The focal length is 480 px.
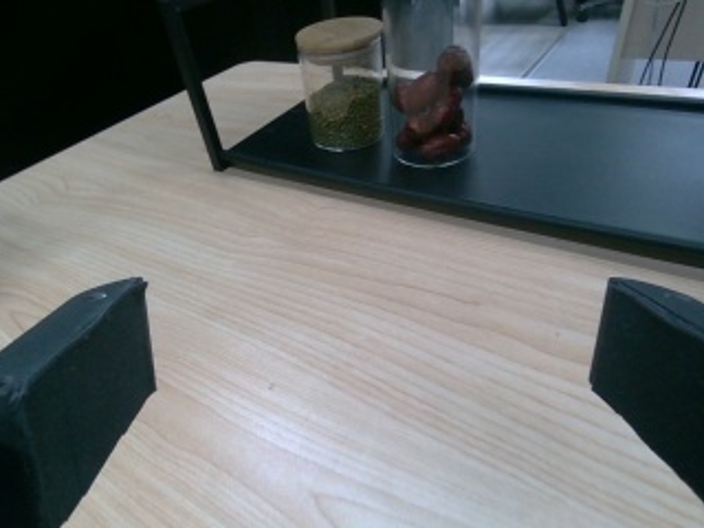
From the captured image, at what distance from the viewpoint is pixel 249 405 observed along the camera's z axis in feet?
0.72

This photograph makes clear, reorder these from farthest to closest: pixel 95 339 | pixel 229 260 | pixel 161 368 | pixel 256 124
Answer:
1. pixel 256 124
2. pixel 229 260
3. pixel 161 368
4. pixel 95 339

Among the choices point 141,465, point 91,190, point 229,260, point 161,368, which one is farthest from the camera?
point 91,190

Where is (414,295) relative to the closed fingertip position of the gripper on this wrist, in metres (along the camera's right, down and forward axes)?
(0.030, 0.011, 0.154)

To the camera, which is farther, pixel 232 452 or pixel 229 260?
pixel 229 260

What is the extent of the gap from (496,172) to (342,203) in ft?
0.37

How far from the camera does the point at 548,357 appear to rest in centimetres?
22.5

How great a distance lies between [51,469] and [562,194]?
315 millimetres

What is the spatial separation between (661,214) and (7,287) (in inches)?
16.51

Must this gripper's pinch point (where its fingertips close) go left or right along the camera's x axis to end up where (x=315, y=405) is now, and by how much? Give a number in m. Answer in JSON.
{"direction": "left", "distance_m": 0.021}

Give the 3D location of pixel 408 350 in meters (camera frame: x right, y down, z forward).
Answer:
(0.027, 0.043, 0.237)

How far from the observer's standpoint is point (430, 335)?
0.24 metres

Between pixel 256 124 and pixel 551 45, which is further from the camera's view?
pixel 551 45

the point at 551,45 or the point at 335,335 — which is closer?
the point at 335,335

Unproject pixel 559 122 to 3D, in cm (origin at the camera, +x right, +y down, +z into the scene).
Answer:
(16.7, -11.4, 39.1)

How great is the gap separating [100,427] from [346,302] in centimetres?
20.0

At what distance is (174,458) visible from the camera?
20.3 cm

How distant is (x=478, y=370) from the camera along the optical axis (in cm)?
22.3

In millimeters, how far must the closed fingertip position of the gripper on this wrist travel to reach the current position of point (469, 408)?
121

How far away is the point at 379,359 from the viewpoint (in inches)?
9.23

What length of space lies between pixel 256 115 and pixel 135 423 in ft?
1.23

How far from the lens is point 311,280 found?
28.6 centimetres

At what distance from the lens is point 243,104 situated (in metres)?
0.54

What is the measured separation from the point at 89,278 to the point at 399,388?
0.22 m

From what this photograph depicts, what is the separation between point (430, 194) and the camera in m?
0.32

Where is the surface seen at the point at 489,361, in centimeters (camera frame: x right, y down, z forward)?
(6.4, 4.6, 22.7)

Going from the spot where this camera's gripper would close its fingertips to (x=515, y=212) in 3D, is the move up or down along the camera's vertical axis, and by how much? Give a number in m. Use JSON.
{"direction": "up", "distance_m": 0.038}
